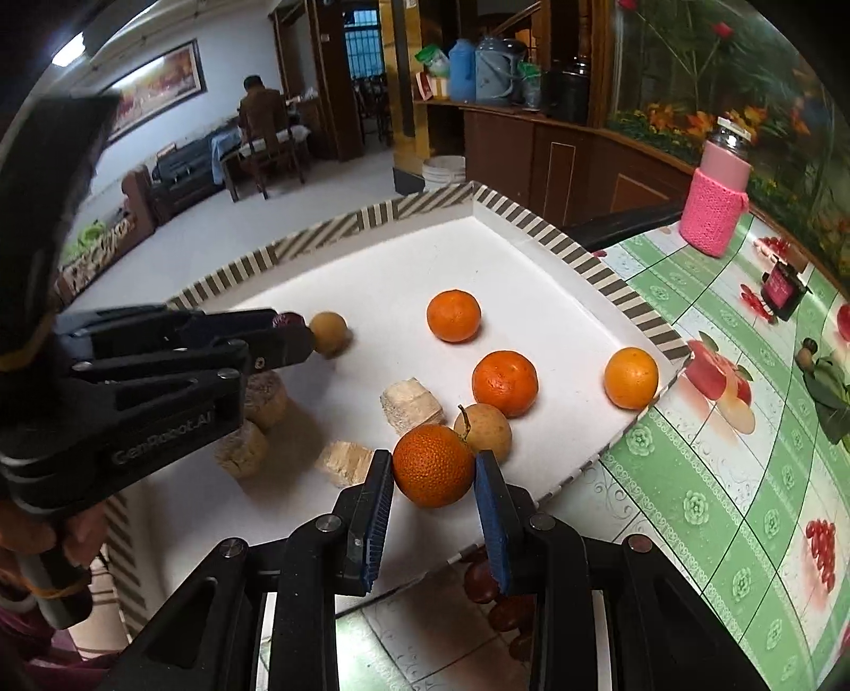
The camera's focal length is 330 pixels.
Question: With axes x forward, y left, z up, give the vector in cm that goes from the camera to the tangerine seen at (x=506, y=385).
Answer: (14.6, -3.6, -0.3)

